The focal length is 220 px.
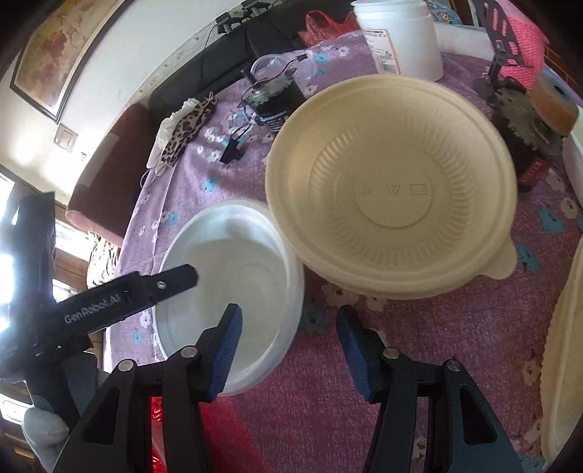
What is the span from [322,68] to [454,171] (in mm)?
269

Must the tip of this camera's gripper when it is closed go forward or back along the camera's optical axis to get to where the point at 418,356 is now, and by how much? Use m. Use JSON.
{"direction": "back", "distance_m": 0.029}

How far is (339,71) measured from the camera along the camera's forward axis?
0.23m

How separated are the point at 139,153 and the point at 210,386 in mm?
1589

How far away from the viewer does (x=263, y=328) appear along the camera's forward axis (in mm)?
155

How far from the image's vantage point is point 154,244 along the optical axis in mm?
277

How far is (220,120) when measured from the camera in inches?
13.06

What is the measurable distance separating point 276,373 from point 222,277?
0.09m

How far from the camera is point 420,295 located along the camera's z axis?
0.08 metres

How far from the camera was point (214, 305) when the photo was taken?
0.18 metres

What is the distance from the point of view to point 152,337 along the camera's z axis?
0.22 metres

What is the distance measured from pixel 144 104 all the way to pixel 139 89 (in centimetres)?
14.5

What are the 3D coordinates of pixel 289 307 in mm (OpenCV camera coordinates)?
(1, 27, 104)

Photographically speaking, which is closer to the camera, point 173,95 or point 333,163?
point 333,163

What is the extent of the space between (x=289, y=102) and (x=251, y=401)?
26.9 centimetres

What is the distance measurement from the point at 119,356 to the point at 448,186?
1.404 feet

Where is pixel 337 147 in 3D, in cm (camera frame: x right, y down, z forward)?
(3.6, -7.6, 14.9)

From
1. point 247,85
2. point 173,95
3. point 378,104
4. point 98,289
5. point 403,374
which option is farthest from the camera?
point 173,95

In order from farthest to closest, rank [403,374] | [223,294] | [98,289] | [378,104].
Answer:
[223,294]
[378,104]
[98,289]
[403,374]

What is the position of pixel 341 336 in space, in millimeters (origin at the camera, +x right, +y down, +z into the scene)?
(27, 43, 105)

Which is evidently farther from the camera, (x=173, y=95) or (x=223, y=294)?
(x=173, y=95)

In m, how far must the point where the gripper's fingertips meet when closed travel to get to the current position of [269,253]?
0.06

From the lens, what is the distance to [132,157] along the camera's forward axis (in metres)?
1.08

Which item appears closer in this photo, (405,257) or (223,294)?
(405,257)

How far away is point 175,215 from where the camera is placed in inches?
10.94

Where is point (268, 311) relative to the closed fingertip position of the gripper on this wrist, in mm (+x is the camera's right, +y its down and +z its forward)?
(-15, 7, 28)

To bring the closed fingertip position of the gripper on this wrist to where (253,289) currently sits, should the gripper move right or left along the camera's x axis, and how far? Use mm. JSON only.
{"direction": "left", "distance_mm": 28}
